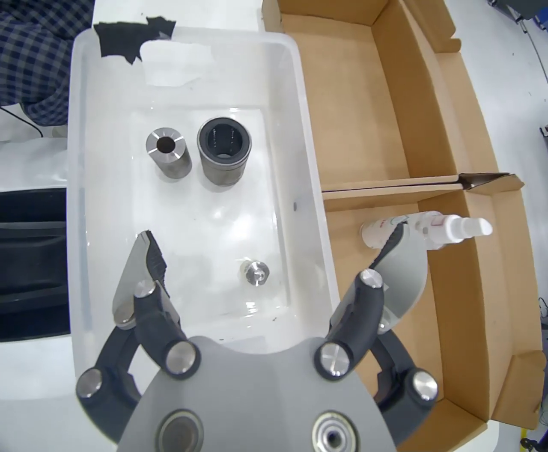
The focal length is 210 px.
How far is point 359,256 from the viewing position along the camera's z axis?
28.3 cm

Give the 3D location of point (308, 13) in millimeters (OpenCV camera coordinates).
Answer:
(70, -337, 312)

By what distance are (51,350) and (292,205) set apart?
1.806 ft

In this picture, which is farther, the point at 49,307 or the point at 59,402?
the point at 49,307

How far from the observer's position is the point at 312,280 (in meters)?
0.194

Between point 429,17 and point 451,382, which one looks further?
point 429,17

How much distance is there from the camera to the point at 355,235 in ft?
0.939

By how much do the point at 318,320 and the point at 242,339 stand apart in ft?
0.349

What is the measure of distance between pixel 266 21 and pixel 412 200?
336mm

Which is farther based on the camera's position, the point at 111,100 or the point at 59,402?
the point at 59,402

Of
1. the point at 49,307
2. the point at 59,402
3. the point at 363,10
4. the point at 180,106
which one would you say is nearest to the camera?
the point at 180,106

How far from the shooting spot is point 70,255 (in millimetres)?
133

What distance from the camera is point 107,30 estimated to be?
155 millimetres

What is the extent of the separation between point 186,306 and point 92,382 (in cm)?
18.2

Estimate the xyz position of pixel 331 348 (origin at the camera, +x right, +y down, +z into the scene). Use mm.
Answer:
(19, 37, 57)

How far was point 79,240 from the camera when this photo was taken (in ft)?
0.450

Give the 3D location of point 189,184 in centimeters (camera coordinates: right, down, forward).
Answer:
(-9.5, -4.2, 25.2)

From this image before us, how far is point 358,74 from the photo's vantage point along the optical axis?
0.322 metres

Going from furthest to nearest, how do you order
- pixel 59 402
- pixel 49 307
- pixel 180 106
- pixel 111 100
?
1. pixel 49 307
2. pixel 59 402
3. pixel 180 106
4. pixel 111 100

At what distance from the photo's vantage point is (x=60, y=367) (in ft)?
1.229

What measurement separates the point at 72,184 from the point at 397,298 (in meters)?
0.208

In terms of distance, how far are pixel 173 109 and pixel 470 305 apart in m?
0.471

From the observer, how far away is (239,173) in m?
0.236
